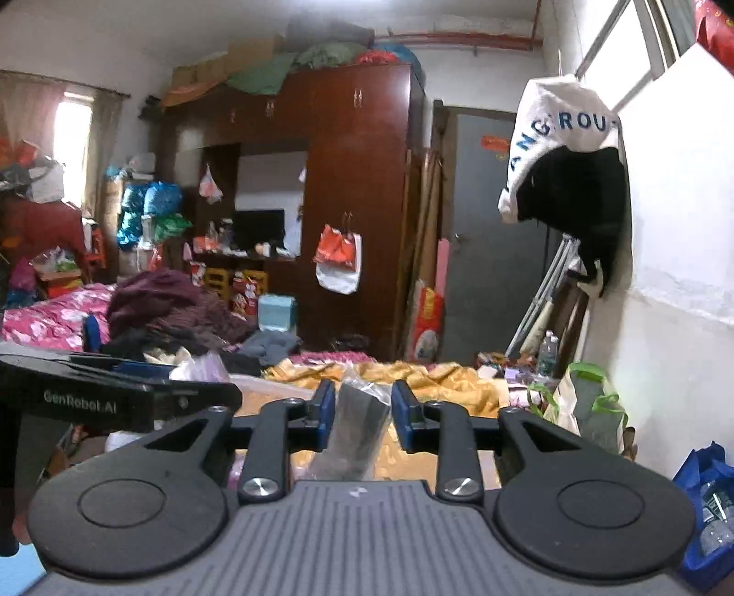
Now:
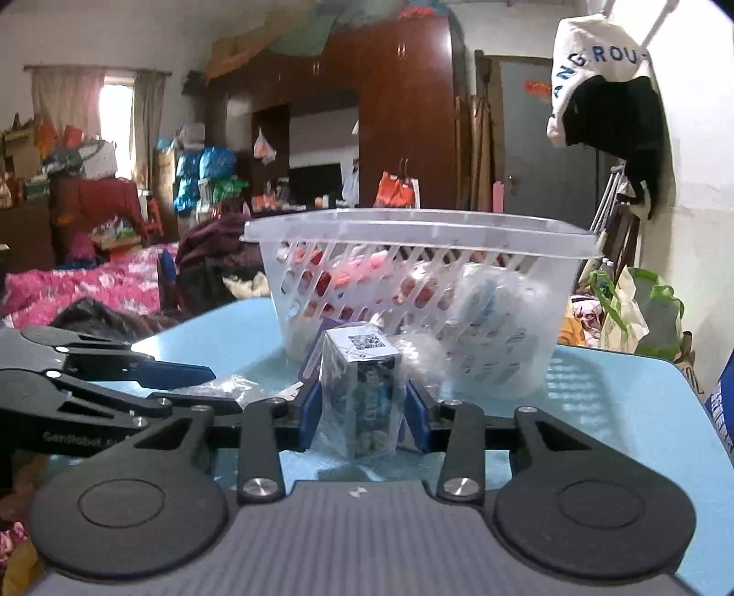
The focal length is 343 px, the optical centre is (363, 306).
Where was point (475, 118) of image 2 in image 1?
[426, 173]
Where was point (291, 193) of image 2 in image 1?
[234, 236]
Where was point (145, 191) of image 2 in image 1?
[90, 220]
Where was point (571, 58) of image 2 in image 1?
[535, 126]
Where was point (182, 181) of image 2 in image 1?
[127, 214]
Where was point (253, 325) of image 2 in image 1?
hidden
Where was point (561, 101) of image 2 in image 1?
[518, 174]
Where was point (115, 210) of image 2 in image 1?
[58, 239]
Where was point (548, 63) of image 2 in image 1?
[510, 119]
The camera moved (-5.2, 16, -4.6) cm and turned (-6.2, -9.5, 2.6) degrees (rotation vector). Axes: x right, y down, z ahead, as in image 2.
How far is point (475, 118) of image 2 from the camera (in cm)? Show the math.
Match in image 1: (426, 173)
Lens distortion: too large to triangulate
Estimated depth ≈ 238.1 cm
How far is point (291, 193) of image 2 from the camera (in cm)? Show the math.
Match in image 1: (234, 236)
Lens distortion: too large to triangulate
Estimated depth ≈ 321.9 cm
